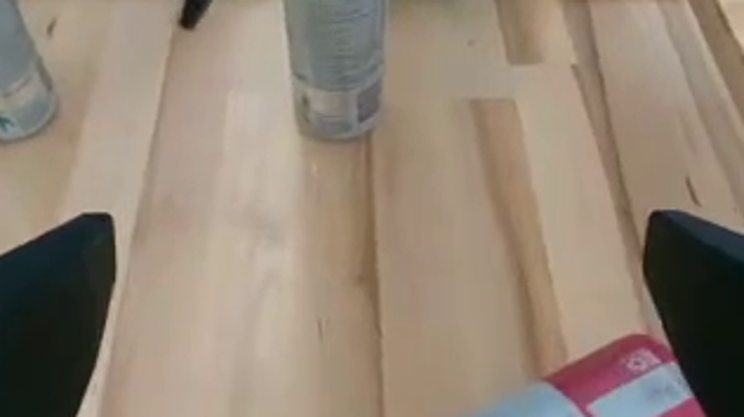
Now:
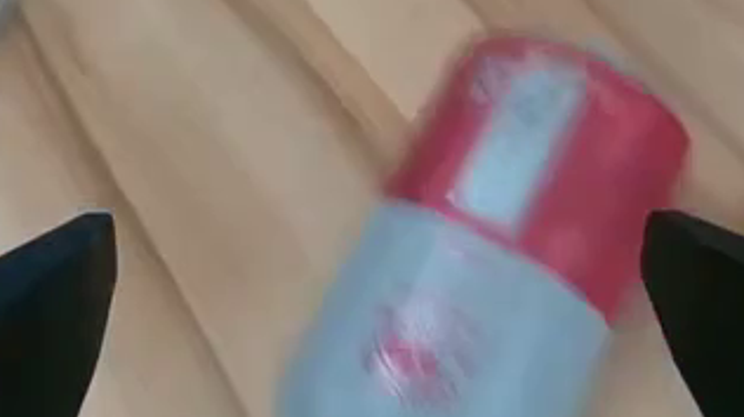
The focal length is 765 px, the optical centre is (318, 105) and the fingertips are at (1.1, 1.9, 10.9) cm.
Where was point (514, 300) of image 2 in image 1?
out of view
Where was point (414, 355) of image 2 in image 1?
out of view
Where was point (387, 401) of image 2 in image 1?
out of view
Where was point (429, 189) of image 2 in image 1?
[576, 393]
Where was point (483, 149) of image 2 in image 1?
[618, 394]
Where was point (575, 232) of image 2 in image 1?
out of view
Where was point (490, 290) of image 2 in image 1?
out of view
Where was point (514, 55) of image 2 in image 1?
[660, 357]
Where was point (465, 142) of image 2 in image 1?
[610, 384]
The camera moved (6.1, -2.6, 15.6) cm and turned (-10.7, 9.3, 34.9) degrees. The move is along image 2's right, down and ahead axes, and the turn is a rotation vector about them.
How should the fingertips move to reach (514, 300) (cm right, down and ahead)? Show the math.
In image 1: out of view, so can't triangulate
Depth by eye ≈ 16.6 cm
Right of the camera = (x − centre x) × depth ÷ focal length = (514 − 318) × 16.6 ÷ 765 = 4.3 cm
Down from the camera = (y − centre y) × depth ÷ focal length = (300 − 105) × 16.6 ÷ 765 = 4.2 cm
Offset = (right, down, depth) − fingertips = (4.3, 4.2, 16.6) − (1.1, 1.9, 10.9) = (3.2, 2.3, 5.7) cm
Between the fingers? no
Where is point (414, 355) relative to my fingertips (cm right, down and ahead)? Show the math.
In image 1: out of view, so can't triangulate
Depth by eye ≈ 16.4 cm
Right of the camera = (x − centre x) × depth ÷ focal length = (414 − 318) × 16.4 ÷ 765 = 2.1 cm
Down from the camera = (y − centre y) × depth ÷ focal length = (355 − 105) × 16.4 ÷ 765 = 5.4 cm
Offset = (right, down, depth) − fingertips = (2.1, 5.4, 16.4) − (1.1, 1.9, 10.9) = (1.0, 3.5, 5.5) cm
Between the fingers? no
